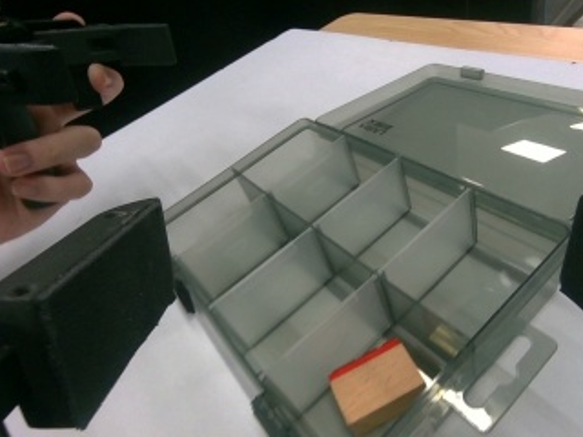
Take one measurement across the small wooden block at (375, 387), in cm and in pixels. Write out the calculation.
Real size ≈ 3.4 cm
Edges: (340, 407), (415, 366)
Size in pixels = √((415 - 340)² + (407 - 366)²) = 85 px
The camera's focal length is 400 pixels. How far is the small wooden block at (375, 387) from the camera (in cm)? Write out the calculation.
Depth = focal length × real size / size in pixels = 400 × 3.4 / 85 = 16.0 cm
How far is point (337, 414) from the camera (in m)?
0.172
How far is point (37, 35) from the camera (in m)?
0.233
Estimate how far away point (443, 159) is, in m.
0.270
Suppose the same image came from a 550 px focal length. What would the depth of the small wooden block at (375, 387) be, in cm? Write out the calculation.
Depth = focal length × real size / size in pixels = 550 × 3.4 / 85 = 22.0 cm
